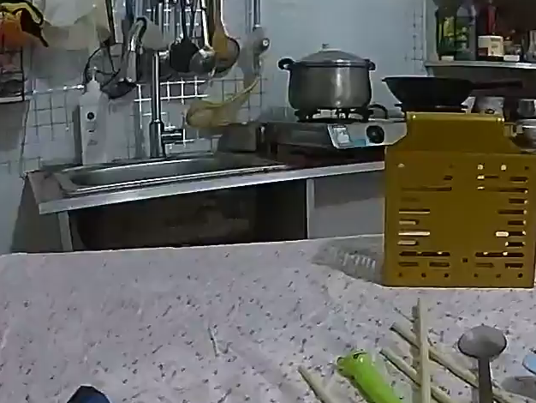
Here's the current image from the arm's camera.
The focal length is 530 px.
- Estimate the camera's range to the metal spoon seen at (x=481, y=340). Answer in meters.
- 0.373 m
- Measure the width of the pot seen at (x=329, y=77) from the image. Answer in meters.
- 0.236 m
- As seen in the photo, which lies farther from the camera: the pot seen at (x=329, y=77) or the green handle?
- The pot
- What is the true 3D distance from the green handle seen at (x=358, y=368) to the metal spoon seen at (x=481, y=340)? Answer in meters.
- 0.099 m
